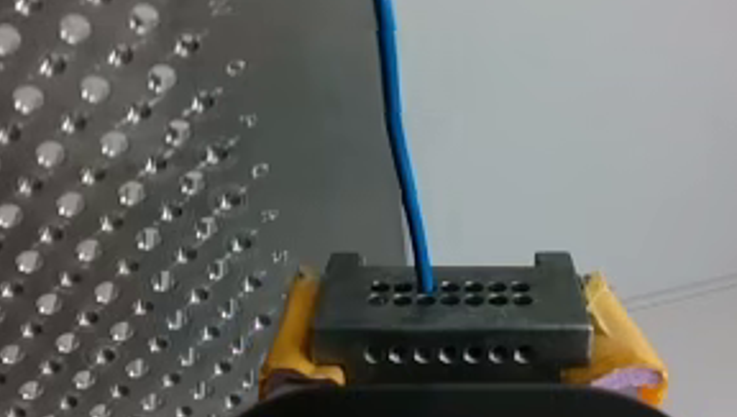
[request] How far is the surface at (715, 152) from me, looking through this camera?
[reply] Roughly 45.1 inches.
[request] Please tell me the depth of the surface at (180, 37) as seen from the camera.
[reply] Roughly 9.6 inches.
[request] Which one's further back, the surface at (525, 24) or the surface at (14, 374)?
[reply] The surface at (525, 24).
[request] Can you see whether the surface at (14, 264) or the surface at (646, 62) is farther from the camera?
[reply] The surface at (646, 62).
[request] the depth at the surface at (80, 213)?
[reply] Roughly 10.8 inches.
